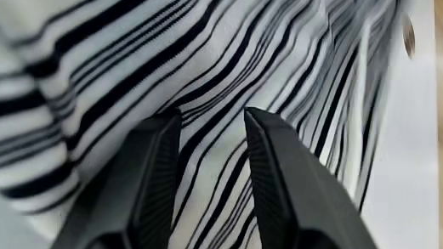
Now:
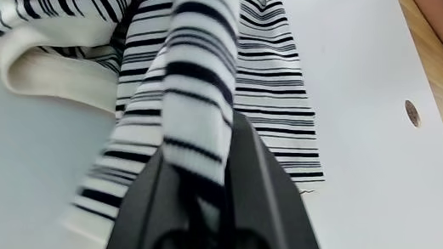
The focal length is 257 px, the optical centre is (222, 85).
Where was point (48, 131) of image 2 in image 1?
out of view
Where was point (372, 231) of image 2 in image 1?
hidden
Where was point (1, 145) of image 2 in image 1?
out of view
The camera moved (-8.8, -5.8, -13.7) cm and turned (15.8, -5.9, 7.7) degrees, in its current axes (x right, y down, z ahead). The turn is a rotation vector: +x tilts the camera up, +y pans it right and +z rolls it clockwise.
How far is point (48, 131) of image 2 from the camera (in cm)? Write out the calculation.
Same point in image 1: out of view, so can't triangulate
Depth ≈ 14.8 cm
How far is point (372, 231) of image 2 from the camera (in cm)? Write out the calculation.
Same point in image 1: hidden, so can't triangulate
Depth ≈ 25.3 cm
